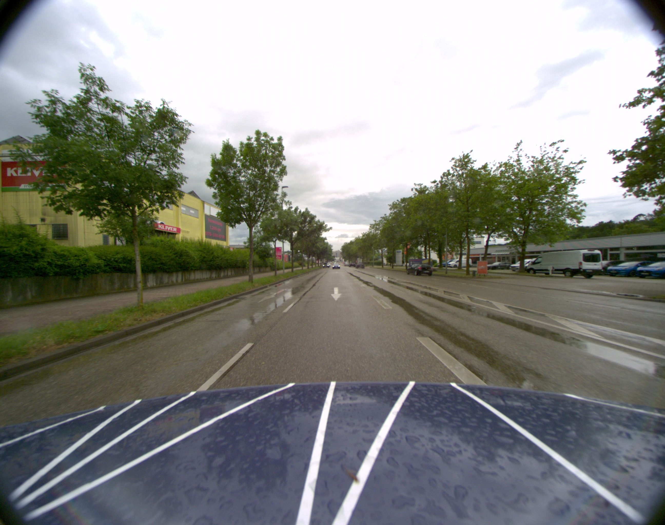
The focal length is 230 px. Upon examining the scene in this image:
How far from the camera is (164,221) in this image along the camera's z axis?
2959 cm

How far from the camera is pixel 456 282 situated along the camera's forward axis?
18.0 meters

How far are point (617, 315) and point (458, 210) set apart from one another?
15950 mm

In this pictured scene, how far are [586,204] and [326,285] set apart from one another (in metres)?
25.1

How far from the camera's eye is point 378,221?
5995 cm

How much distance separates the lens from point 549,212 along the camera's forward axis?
21791 millimetres

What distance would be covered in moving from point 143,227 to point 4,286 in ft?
24.2

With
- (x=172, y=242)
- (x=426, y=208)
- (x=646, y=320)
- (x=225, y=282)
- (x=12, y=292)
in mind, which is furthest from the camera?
(x=426, y=208)

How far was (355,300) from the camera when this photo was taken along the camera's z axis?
33.0 feet

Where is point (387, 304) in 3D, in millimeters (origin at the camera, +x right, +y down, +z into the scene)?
(2061, 1510, 9004)

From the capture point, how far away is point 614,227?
67535mm

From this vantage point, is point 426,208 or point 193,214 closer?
point 426,208

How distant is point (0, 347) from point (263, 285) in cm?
1224

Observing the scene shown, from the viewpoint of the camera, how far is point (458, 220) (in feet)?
68.0

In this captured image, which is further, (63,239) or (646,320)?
(63,239)

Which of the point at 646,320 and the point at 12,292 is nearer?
the point at 646,320

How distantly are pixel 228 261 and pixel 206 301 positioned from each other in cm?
1530

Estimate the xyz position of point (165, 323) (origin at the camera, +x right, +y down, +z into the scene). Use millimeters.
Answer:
(-4882, 1703, 6792)

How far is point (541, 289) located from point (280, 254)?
44031 mm

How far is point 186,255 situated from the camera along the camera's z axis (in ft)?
57.0

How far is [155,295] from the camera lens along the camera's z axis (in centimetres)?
1196

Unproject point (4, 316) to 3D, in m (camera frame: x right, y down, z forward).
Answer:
(-10.16, 1.59, 7.21)

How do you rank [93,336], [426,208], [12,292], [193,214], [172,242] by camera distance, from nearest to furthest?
[93,336], [12,292], [172,242], [426,208], [193,214]
